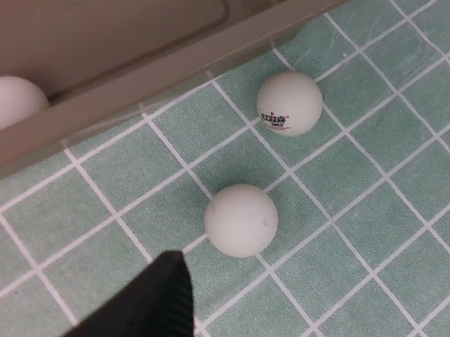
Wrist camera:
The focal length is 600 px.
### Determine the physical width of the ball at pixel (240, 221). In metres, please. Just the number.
0.038

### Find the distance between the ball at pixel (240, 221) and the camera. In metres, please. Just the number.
0.312

